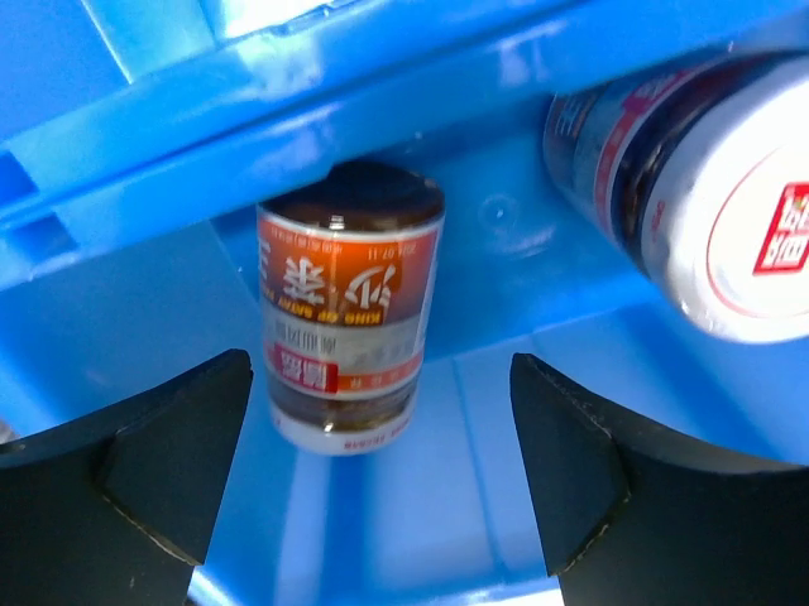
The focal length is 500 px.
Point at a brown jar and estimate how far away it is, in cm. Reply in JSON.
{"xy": [349, 240], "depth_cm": 13.7}
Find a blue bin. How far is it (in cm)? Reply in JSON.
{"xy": [147, 133], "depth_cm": 7.5}
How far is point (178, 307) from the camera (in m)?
0.160
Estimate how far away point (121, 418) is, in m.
0.092
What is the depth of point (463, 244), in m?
0.205
